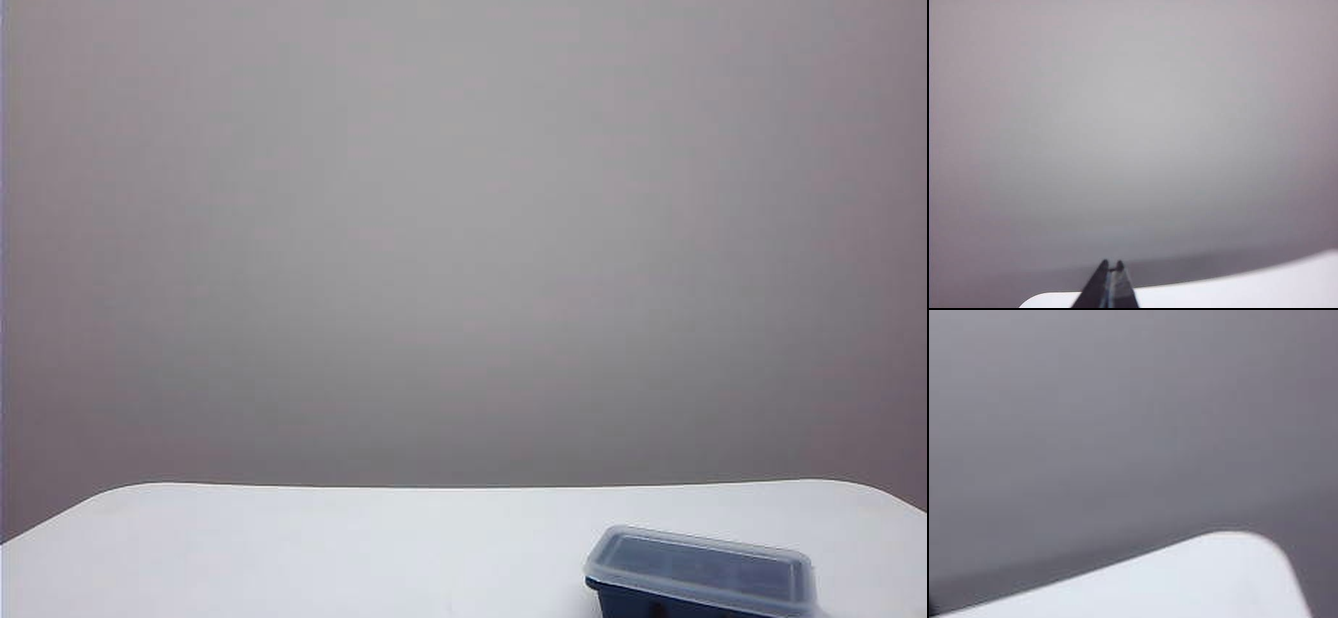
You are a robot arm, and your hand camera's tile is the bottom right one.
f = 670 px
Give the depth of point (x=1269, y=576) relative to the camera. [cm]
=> 48.9
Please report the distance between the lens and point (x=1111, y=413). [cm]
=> 81.0
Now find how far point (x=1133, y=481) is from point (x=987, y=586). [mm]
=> 272
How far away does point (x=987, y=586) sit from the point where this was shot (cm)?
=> 96.6
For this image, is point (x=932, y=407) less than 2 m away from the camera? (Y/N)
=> Y
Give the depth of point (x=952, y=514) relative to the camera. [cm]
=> 88.3
